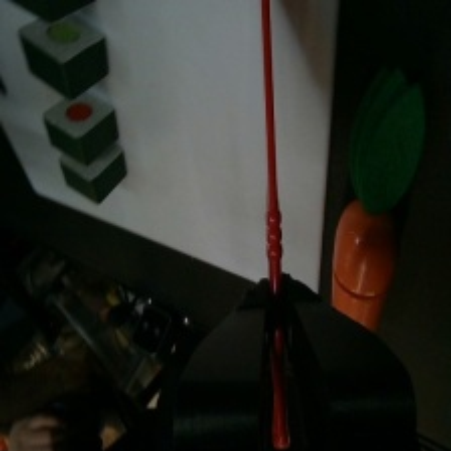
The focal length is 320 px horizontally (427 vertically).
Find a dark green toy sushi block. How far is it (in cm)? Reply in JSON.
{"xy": [69, 57], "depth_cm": 19.7}
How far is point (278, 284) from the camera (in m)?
0.124
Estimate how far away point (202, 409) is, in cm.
7.0
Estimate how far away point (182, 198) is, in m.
0.263
